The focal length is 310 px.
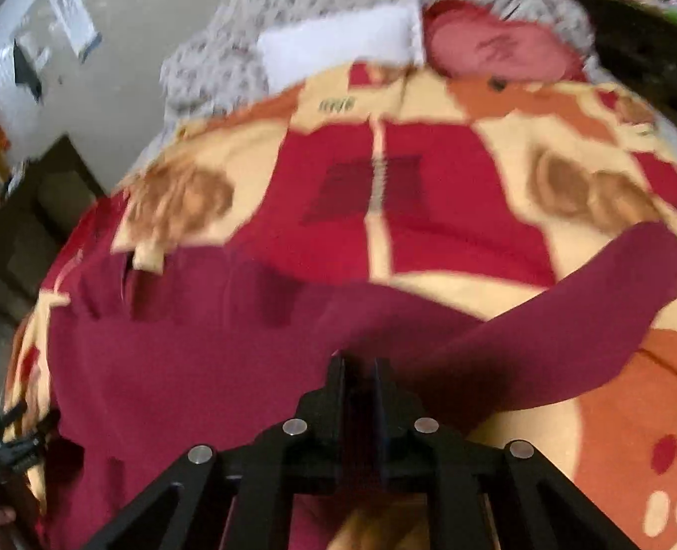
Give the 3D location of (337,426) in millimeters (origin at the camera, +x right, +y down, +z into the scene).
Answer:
(-1, 39, 73)

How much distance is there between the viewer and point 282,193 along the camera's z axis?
344mm

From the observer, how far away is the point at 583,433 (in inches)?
5.01

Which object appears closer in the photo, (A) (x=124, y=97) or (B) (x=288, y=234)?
(B) (x=288, y=234)

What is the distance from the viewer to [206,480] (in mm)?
53

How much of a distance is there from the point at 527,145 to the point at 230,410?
371 millimetres

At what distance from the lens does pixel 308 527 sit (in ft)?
0.408

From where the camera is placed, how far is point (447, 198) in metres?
0.272

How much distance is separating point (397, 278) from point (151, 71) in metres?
1.418

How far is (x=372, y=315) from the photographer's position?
0.152 meters

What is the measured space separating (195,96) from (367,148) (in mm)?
722

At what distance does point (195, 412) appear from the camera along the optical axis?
16.7 centimetres

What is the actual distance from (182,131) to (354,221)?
0.692 metres

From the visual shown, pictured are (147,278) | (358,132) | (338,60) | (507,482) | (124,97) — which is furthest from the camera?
(124,97)

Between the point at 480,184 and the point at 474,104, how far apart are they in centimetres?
18.5

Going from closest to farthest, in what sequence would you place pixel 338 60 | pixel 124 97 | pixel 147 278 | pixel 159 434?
pixel 159 434
pixel 147 278
pixel 338 60
pixel 124 97

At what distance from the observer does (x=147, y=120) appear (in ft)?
3.668

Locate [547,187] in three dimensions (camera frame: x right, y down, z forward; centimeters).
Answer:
(20.7, -9.0, 24.8)

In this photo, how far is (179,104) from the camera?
77.0 centimetres

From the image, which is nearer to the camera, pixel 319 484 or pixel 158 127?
pixel 319 484

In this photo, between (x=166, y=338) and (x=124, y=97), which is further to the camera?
(x=124, y=97)

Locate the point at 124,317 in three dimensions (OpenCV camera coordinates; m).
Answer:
(-0.204, 0.038, 0.240)

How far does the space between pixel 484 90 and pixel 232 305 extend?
1.491 feet
